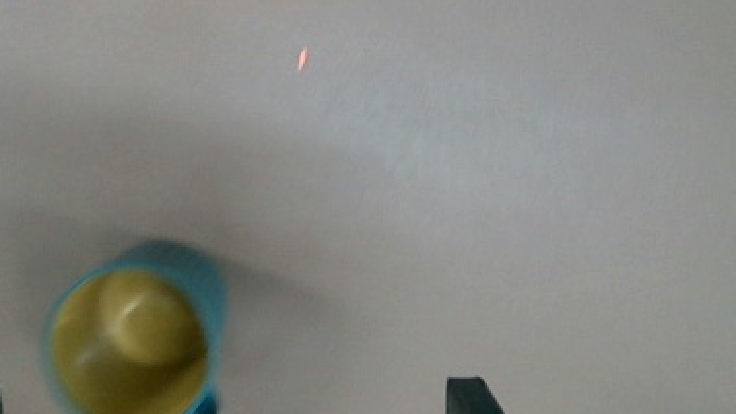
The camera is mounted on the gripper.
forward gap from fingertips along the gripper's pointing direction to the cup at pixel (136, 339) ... 0.266 metres
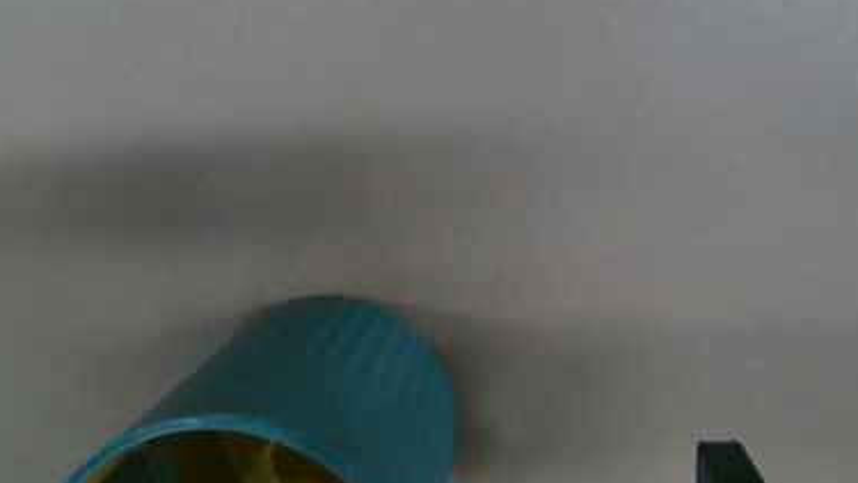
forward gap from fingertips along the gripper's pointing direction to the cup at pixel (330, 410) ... 0.026 metres
